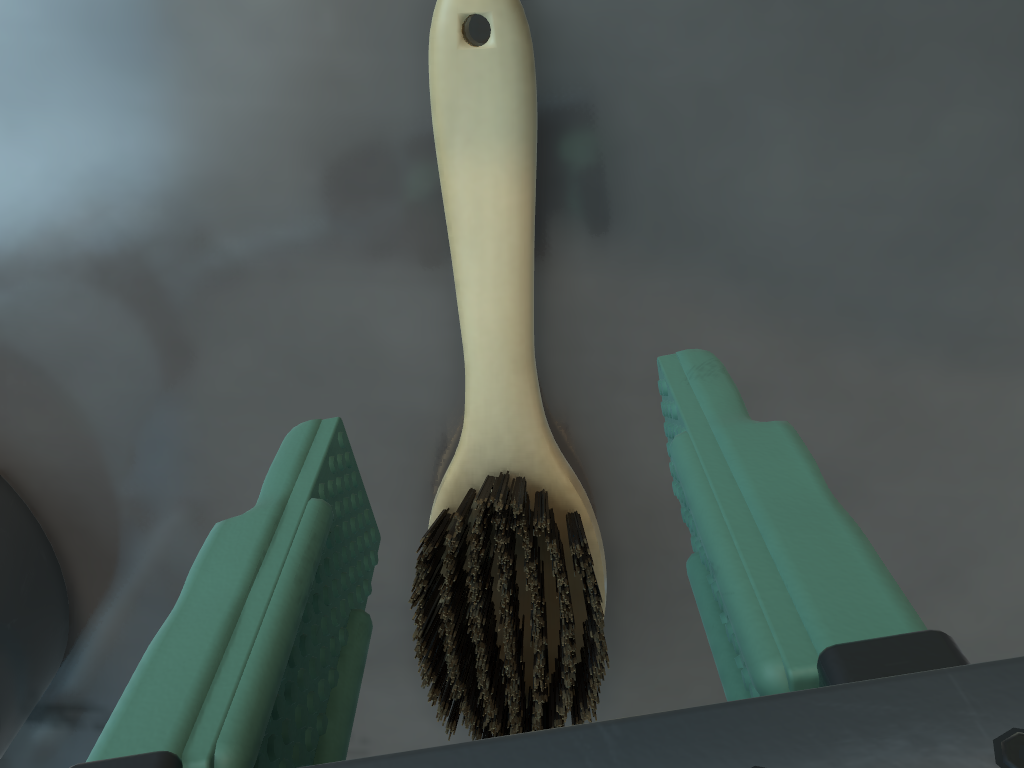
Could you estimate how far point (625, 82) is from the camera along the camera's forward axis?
0.684 feet

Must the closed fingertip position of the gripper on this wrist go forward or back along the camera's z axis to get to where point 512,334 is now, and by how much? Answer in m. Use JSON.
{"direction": "forward", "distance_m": 0.064}

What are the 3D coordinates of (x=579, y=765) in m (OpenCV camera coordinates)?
(0.005, 0.028, 0.061)

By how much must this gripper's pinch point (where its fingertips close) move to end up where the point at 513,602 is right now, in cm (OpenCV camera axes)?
(0.1, 5.3, 9.5)

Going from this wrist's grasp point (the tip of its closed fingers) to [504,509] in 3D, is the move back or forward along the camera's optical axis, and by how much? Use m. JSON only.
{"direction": "forward", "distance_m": 0.077}

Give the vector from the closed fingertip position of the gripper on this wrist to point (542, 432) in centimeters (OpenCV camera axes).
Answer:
(0.9, 0.1, 8.0)

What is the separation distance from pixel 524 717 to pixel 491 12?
0.210m

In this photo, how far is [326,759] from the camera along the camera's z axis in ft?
0.355

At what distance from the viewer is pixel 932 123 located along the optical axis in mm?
213

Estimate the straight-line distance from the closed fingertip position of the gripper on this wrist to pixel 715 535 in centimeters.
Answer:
6.0

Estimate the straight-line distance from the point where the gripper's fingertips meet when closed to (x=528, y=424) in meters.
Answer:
0.078

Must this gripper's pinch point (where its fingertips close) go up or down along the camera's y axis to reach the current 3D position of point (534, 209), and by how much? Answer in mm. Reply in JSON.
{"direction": "up", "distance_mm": 57}

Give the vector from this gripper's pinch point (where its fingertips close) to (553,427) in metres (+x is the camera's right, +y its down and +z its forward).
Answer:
(0.013, 0.001, 0.098)

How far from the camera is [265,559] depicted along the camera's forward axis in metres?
0.112

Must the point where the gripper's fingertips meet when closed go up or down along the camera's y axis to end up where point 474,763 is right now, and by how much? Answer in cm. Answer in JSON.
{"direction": "down", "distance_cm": 1.7}

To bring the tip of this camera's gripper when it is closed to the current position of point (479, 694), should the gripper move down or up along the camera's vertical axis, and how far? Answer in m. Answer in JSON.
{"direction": "down", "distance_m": 0.083}

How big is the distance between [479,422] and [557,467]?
0.027 meters

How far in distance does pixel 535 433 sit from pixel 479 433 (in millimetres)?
16

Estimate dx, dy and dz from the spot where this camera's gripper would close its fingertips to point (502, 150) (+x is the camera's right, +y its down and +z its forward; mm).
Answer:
(-2, -69, 45)

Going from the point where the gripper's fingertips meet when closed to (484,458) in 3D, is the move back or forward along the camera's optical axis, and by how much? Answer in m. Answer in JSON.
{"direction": "forward", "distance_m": 0.084}
